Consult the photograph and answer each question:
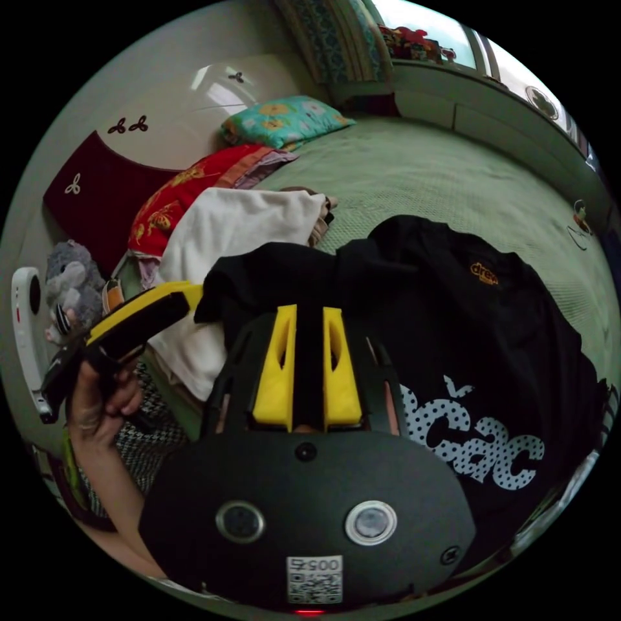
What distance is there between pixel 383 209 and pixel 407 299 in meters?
0.20

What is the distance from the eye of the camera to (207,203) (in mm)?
268

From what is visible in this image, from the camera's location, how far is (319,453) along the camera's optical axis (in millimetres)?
45

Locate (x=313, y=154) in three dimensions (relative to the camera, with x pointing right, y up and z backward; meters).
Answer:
(0.002, 0.587, -0.510)

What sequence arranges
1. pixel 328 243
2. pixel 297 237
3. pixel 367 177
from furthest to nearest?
1. pixel 367 177
2. pixel 328 243
3. pixel 297 237

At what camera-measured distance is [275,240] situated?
0.23m

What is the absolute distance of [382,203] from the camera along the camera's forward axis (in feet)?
1.00

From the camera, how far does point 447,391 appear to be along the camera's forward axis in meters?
0.17

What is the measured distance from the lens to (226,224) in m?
0.26

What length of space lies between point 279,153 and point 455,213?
599 millimetres

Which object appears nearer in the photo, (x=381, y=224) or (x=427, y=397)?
(x=427, y=397)

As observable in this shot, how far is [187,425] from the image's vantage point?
0.811 ft

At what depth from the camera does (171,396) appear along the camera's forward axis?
27.4cm

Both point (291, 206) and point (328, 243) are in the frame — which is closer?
point (291, 206)

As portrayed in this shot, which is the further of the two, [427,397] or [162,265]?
[162,265]

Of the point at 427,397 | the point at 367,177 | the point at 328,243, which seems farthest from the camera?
the point at 367,177

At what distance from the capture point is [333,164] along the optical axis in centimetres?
43.4

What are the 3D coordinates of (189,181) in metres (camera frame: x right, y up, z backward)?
(-0.393, 0.426, -0.404)

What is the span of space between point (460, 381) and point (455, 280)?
0.410 ft

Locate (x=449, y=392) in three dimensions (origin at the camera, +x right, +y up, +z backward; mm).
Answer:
(160, -89, -166)

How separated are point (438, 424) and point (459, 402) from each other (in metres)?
0.04

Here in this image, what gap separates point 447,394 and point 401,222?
0.24 m

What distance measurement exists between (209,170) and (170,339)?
0.55 m
